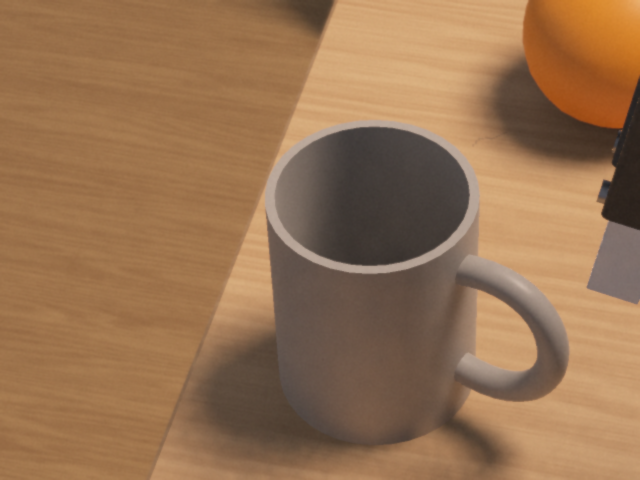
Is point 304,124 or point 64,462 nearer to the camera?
point 304,124

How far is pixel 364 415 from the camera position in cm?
65.4

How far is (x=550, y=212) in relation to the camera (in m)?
0.733

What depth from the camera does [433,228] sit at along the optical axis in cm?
67.1

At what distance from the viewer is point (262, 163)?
206.5 centimetres

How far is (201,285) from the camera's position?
195.5 centimetres

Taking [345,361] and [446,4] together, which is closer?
[345,361]

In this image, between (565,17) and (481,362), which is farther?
(565,17)

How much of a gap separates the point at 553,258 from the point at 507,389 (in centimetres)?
8.6

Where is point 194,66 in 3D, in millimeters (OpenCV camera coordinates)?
(-133, -184, 2170)

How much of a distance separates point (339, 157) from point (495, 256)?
0.091 meters

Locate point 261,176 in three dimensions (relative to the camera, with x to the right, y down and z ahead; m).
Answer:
(-0.059, -0.064, 2.053)

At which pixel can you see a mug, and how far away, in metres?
[397,318], 0.620 metres

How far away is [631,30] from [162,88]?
1.463m

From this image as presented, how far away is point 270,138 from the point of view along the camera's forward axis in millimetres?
2090

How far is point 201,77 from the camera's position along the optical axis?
215.7cm

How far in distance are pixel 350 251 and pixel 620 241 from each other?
0.286 meters

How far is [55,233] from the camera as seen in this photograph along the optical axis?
2.010 m
